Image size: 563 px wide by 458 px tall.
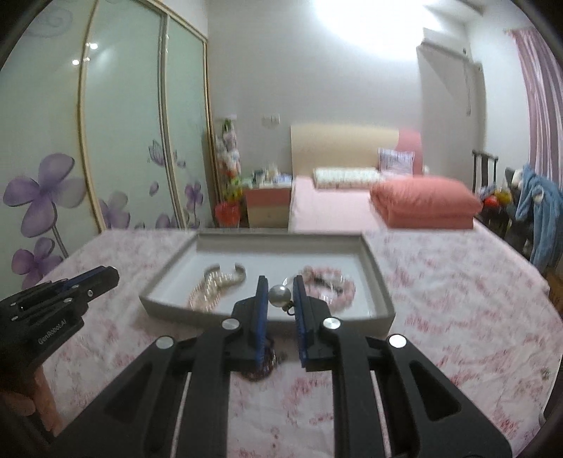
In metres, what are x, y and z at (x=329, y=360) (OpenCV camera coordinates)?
(0.016, 0.043, 0.061)

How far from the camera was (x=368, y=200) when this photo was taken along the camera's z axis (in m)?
1.534

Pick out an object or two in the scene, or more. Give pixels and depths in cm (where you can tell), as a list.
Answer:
- floral-clothed desk (457,299): 23.1 cm
- pearl strand (208,289)
- grey tray (169,310): 23.5 cm
- matching pearl earring (280,294): 11.5 cm
- pink bead bracelet (327,278)

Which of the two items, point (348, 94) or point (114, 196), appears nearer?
point (114, 196)

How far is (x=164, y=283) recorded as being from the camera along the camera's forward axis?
305 millimetres

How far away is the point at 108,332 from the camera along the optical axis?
0.209 meters

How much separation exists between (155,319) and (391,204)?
1228mm

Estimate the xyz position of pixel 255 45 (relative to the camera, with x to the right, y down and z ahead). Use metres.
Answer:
(-0.274, -2.010, 1.706)

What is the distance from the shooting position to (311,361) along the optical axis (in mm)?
61

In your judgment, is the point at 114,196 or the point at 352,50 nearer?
the point at 114,196

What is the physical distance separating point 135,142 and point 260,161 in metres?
1.395

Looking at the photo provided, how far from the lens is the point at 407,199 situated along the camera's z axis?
1049mm

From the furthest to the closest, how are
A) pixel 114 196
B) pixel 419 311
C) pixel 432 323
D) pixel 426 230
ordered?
1. pixel 426 230
2. pixel 114 196
3. pixel 419 311
4. pixel 432 323

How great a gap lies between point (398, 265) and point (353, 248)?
0.291 ft

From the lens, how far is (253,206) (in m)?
2.126

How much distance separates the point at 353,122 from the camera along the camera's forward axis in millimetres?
1993

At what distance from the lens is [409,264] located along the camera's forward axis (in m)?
0.333

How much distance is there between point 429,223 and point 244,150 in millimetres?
1916
